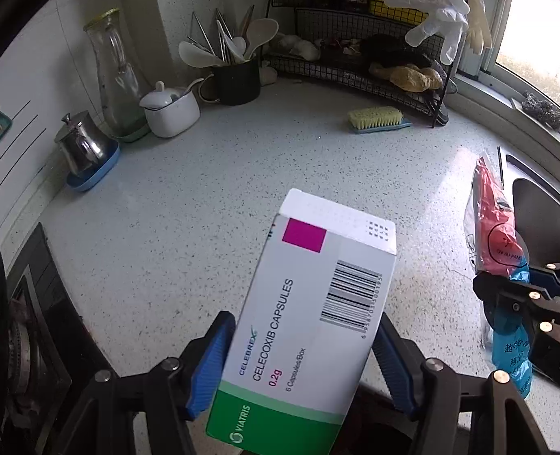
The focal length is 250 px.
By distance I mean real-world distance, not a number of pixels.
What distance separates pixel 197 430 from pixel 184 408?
0.16 metres

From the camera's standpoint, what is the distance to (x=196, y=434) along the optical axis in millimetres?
151

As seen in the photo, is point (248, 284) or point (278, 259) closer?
point (278, 259)

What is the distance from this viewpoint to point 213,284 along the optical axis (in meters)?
0.23

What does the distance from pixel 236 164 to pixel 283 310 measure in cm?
26.8

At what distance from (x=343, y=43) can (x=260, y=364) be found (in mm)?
549

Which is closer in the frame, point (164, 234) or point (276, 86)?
point (164, 234)

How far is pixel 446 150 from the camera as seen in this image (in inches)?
12.86

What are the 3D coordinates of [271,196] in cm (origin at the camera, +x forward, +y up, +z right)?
(28.8, 3.6, -1.0)

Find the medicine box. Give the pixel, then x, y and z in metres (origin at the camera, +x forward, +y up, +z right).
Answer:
(309, 325), at (0.091, -0.038, 0.011)

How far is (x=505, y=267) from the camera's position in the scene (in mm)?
102

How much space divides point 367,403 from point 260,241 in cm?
18.5

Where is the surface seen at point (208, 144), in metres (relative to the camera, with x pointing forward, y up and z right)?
(0.362, 0.130, -0.113)

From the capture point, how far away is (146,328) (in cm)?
20.9

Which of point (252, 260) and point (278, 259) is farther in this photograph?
point (252, 260)

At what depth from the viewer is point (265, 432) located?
0.247ft

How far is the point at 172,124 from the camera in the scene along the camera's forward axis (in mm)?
363

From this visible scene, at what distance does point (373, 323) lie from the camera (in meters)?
0.09
